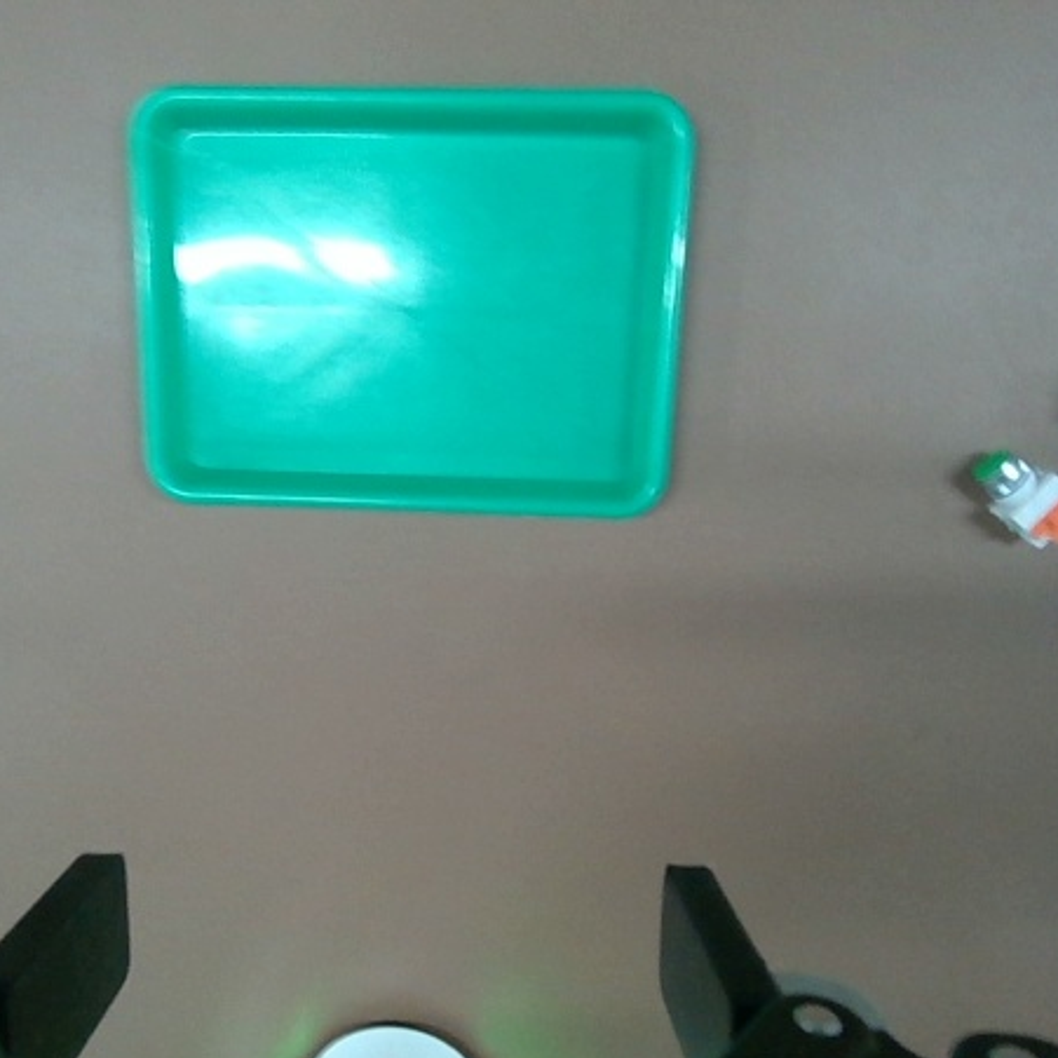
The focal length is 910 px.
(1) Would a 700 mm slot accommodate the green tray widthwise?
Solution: Yes.
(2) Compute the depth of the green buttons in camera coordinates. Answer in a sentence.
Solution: Along the camera's viewing axis, the green buttons is 569 mm out.
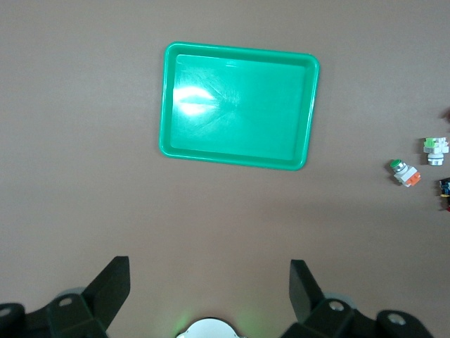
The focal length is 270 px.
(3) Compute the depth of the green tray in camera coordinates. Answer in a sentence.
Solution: Along the camera's viewing axis, the green tray is 627 mm out.
